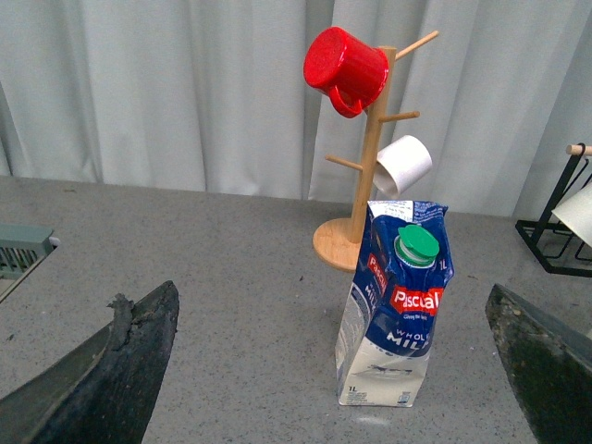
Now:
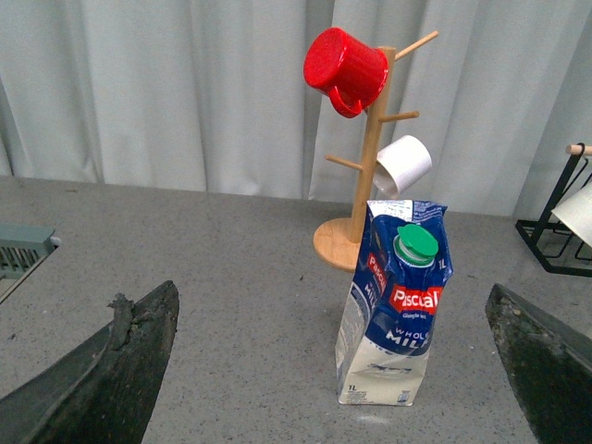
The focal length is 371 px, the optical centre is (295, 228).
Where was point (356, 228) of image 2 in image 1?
[356, 228]
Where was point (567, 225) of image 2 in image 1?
[567, 225]
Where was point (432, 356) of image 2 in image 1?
[432, 357]
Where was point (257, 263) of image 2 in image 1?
[257, 263]
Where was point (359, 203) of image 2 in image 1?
[359, 204]
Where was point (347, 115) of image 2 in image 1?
[347, 115]
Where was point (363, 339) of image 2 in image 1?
[363, 339]
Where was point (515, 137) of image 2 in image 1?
[515, 137]
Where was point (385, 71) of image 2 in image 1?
[385, 71]
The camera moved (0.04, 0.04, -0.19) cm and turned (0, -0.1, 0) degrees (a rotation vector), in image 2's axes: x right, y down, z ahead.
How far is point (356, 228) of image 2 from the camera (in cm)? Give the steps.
Same point in image 1: (356, 228)
Lens distortion: small
Corrected for the turn = (356, 228) rotated by (0, 0.1, 0) degrees = (357, 228)
Shift in x = 357 - 356 = 1 px, too small to triangulate
Depth ~ 57.2 cm
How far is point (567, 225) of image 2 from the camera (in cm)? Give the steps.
Same point in image 1: (567, 225)
Lens distortion: small
Corrected for the turn = (567, 225) rotated by (0, 0.1, 0) degrees = (568, 225)
Shift in x = 568 - 567 = 1 px, too small to triangulate
Depth ~ 52.0 cm
